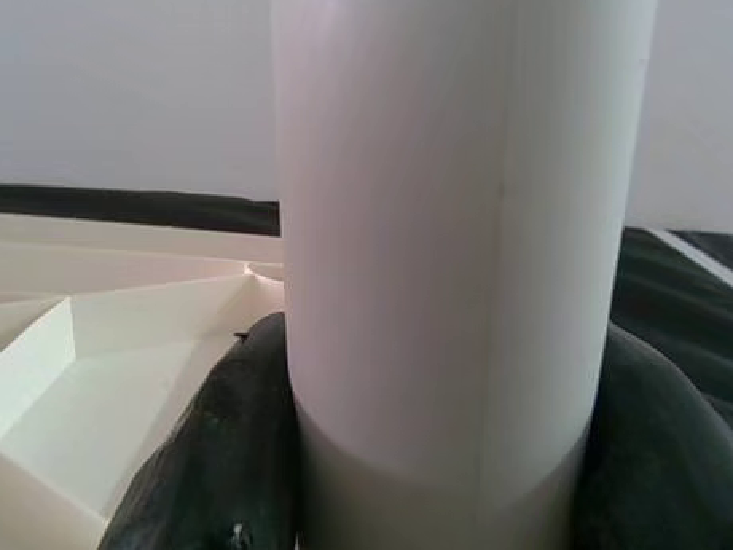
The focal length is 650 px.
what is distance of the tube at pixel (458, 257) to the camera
57 millimeters
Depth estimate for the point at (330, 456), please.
67 millimeters
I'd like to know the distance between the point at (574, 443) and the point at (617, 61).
37 millimeters
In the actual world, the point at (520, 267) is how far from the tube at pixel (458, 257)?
6 millimeters
